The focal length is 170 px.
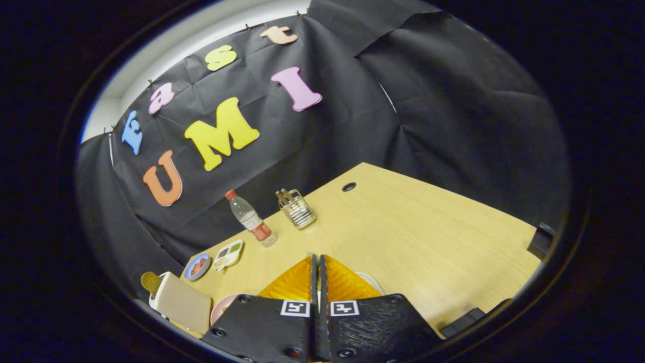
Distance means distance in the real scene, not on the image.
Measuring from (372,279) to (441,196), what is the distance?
0.263 meters

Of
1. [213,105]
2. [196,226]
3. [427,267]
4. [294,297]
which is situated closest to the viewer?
[294,297]

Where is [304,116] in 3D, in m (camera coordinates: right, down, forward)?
(-0.096, -0.383, 0.797)

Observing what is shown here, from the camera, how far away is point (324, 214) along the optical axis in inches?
20.61

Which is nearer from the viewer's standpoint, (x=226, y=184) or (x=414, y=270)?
(x=414, y=270)

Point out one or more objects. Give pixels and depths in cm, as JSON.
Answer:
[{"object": "wooden table", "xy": [419, 237], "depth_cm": 26.1}]

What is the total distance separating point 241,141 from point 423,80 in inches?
36.93

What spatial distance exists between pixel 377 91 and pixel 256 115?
0.678m

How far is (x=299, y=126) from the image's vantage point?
0.803m

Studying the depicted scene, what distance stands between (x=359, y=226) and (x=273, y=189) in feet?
1.887

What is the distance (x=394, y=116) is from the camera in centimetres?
82.6

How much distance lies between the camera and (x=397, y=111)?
78.0 centimetres

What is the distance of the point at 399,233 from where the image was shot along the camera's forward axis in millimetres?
301

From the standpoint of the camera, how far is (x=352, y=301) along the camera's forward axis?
65mm

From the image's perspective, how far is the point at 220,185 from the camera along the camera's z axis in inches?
29.95

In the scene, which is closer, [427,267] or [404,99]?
[427,267]

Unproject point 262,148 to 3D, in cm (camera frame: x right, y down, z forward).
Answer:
(-30.1, -19.0, 79.0)

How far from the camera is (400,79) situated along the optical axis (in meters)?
0.591
